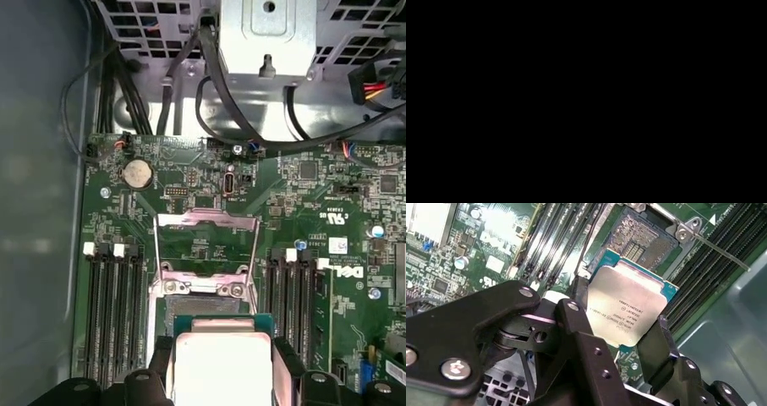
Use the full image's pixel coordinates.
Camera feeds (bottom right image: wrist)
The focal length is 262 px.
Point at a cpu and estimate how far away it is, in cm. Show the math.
Location: (627, 311)
Edge pixels: (588, 284), (654, 321)
Apparent span = √((654 - 588)² + (321 - 284)²) = 76 px
Real span ≈ 4.3 cm
Distance = focal length × real span / apparent span = 262 × 4.3 / 76 = 14.8 cm
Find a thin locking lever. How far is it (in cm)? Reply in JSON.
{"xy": [724, 255], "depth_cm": 21.3}
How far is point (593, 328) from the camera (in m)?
0.150
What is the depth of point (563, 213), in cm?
19.7
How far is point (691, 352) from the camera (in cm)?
24.1
